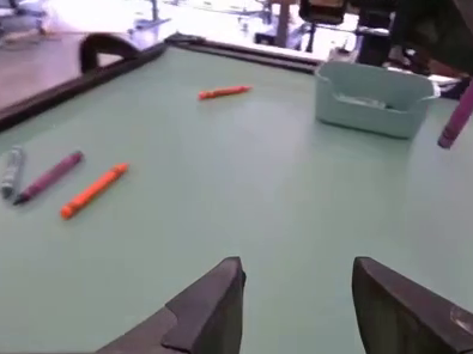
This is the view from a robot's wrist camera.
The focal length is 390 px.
(1) Please report the left/right offset of the greyish crayon at (14, 159) from the gripper. Give it in inches. Roughly is fine. Answer in JSON. Positive means right.
Solution: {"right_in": -9}
(2) Please report the left/right offset of the purple crayon at (68, 163) from the gripper. Give it in inches. Roughly is fine. Answer in JSON. Count right as positive.
Solution: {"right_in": -7}
(3) Please report the left/right offset of the orange crayon at (110, 176) from the gripper. Give it in inches. Roughly is fine. Answer in JSON. Count right as positive.
Solution: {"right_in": -6}
(4) how far is the greyish crayon at (14, 159) in front of gripper along the direction its pointing
Give it in inches. Roughly is fine. Answer in JSON.
Solution: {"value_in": 9}
(5) Is the orange crayon at (110, 176) beyond where the jaws end up after a 22 inches advance along their pointing direction? Answer in JSON.
Solution: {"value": false}
(6) Robot, how far forward along the gripper's pointing direction is the purple crayon at (68, 163) from your fingertips? Give it in inches. Roughly is fine. Answer in JSON.
Solution: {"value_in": 9}
